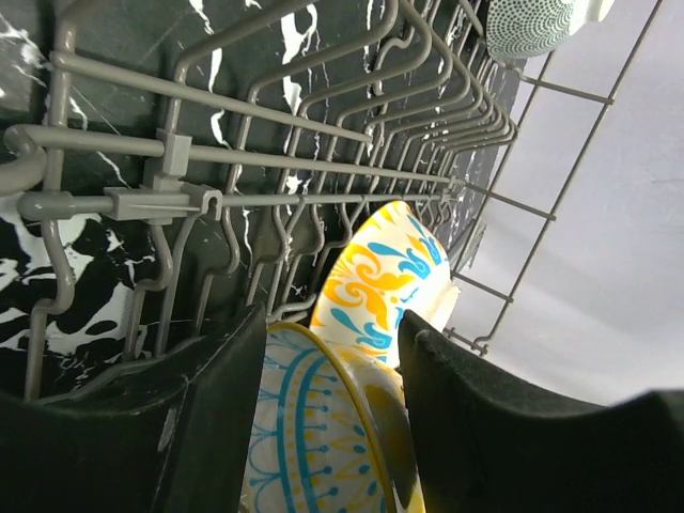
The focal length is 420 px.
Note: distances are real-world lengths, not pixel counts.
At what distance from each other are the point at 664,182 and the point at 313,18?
1.673 ft

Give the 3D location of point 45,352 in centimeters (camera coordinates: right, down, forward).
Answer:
(-8.1, 2.6, 11.6)

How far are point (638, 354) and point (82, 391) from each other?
710mm

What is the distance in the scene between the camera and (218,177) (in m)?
0.145

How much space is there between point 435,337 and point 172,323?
9.8 cm

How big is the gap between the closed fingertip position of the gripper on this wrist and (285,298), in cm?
7.3

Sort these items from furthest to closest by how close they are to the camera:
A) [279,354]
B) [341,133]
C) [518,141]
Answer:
[518,141], [341,133], [279,354]

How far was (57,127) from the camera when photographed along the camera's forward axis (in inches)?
3.71

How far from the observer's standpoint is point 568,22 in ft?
0.807

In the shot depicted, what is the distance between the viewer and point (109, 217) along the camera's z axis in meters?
0.115

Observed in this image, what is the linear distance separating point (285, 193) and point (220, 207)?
0.048 metres

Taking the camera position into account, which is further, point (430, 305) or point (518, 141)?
point (518, 141)

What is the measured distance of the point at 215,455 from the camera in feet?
0.299

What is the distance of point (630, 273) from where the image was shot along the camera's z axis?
1.811ft

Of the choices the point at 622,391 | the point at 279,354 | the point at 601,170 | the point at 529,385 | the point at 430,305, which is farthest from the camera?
the point at 622,391

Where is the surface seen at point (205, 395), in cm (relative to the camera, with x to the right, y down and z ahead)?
(-2.6, 2.7, 8.3)

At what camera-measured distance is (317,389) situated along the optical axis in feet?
0.410

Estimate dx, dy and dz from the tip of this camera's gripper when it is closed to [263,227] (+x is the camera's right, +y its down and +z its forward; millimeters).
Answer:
(-28, -33, 29)

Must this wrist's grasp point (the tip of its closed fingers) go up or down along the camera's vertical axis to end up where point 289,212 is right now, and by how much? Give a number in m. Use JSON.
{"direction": "up", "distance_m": 0.040}

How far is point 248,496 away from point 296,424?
0.023 m

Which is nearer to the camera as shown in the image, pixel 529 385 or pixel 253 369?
pixel 529 385

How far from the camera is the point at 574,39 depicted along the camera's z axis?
45.7 cm

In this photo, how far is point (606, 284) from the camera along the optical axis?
0.579m

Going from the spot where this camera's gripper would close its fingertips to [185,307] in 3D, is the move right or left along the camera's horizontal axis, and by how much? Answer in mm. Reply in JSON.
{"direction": "left", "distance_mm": 54}

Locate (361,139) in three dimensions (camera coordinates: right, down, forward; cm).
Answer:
(1.4, -6.1, 21.2)

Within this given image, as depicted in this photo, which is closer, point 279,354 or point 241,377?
point 241,377

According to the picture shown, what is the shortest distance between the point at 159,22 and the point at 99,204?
0.048 m
